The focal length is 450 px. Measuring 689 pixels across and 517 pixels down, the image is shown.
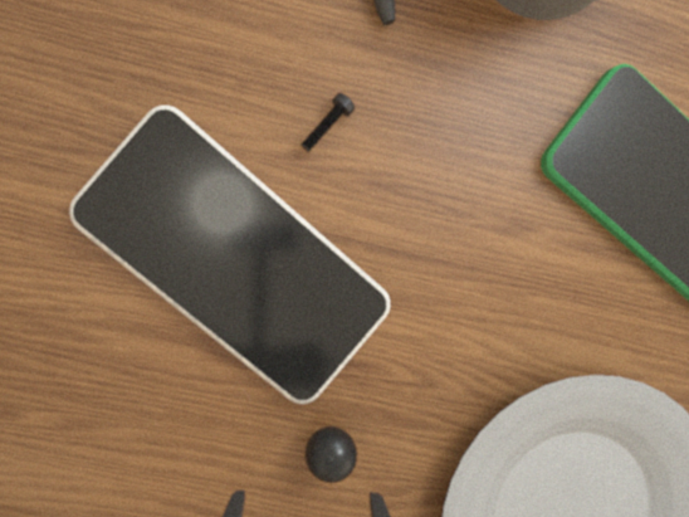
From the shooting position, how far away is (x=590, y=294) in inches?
9.81

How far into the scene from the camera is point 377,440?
232 millimetres

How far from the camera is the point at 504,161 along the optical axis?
0.778 feet

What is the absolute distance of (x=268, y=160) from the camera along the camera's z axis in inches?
8.51

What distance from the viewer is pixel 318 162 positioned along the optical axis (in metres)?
0.221

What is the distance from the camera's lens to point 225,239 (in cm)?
20.6

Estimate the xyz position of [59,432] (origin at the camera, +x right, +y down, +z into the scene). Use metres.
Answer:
(-0.137, 0.083, 0.204)

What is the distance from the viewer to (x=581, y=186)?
236 millimetres

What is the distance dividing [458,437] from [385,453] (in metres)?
0.040

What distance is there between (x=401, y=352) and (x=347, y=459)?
0.059m

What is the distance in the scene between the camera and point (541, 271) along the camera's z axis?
0.800 feet

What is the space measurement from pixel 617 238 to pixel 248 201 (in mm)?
193

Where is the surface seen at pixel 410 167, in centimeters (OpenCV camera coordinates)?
(3.3, -4.5, 22.9)

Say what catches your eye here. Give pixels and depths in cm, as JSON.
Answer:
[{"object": "plate", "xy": [584, 502], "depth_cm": 25.0}, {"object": "phone", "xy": [229, 254], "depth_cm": 20.7}, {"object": "ball", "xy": [331, 454], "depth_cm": 20.3}, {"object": "bolt", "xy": [330, 120], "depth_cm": 21.2}]
